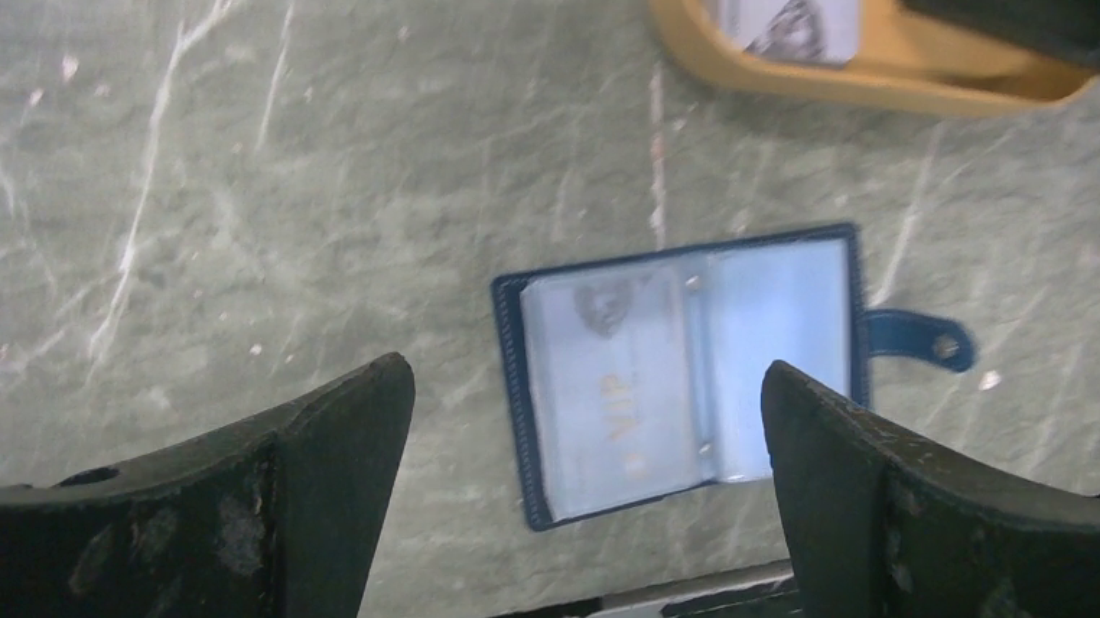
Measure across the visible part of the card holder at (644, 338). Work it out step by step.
Real size ~ 17.9 cm
Edges: (510, 404), (968, 333)
Size in pixels = sqrt((968 - 510)**2 + (404 - 333)**2) = 463 px
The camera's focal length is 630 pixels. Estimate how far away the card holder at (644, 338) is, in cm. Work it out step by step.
Distance = focal length * real size / size in pixels = 630 * 17.9 / 463 = 24.4 cm
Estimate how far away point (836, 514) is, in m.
0.099
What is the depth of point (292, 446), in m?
0.093
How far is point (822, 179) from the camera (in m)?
0.266
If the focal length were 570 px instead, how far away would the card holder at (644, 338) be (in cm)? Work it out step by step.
Distance = focal length * real size / size in pixels = 570 * 17.9 / 463 = 22.0 cm
